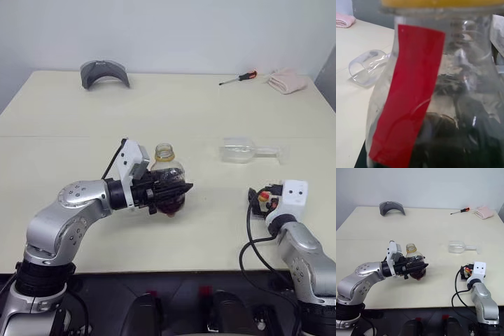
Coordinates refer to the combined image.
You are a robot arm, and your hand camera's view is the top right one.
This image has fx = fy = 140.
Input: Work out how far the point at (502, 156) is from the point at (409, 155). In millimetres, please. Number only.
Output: 47
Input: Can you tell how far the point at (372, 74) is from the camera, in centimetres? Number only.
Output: 34.1
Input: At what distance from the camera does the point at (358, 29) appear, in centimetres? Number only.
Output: 61.1
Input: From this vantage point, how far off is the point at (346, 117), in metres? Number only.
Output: 0.234
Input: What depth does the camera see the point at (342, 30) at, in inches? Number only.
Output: 22.6
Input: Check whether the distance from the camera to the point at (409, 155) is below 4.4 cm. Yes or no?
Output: no
